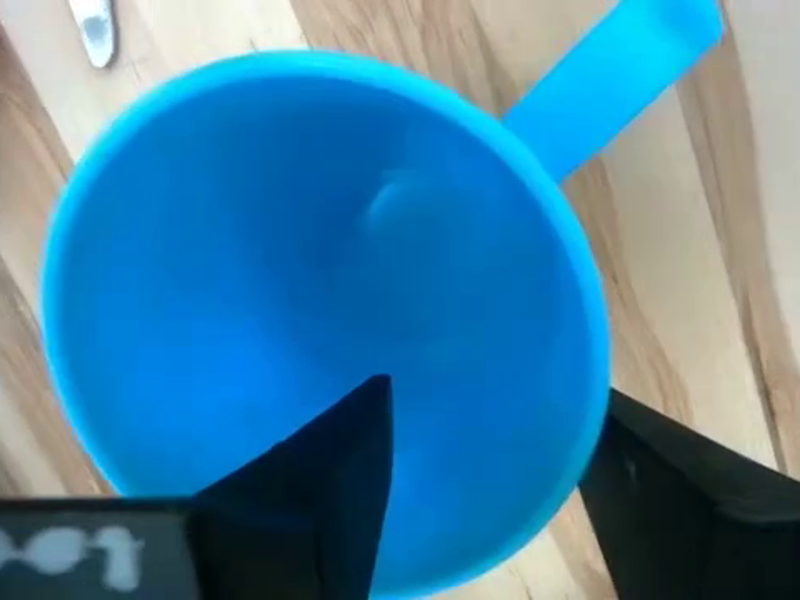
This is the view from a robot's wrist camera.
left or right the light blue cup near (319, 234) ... left
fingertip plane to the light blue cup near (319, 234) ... 0.05 m
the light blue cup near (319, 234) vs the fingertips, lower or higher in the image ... higher
